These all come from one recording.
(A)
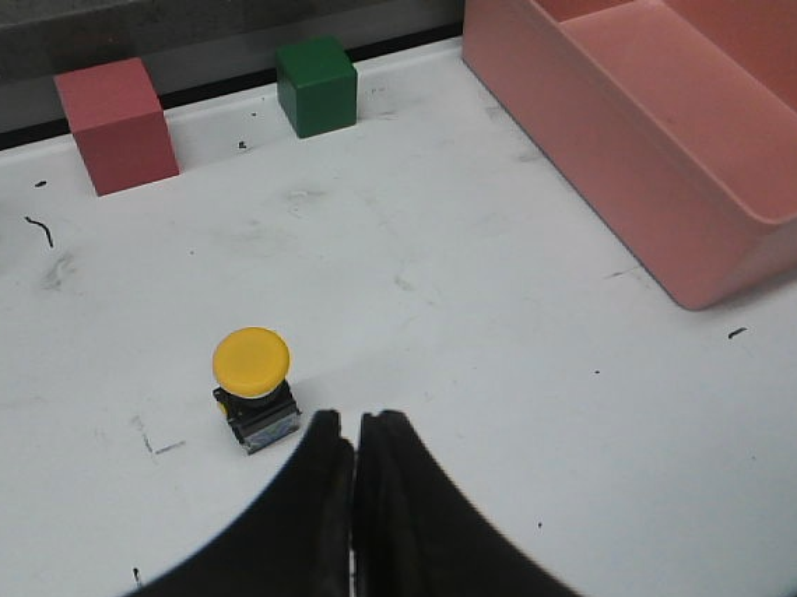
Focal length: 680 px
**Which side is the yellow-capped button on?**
left

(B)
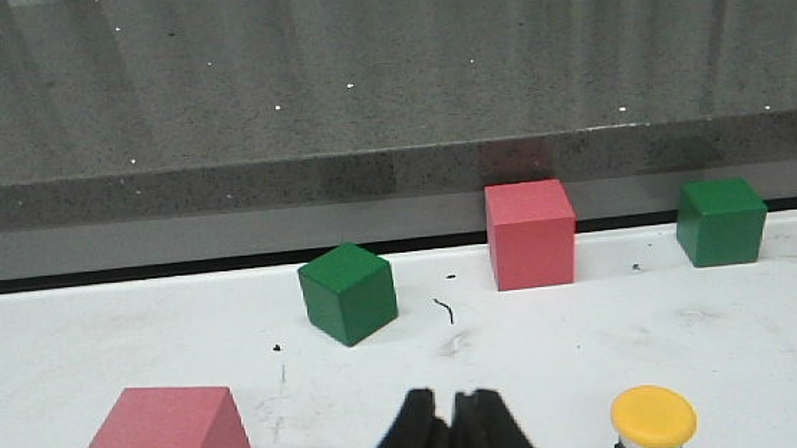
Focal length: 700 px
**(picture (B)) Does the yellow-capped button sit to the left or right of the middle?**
right

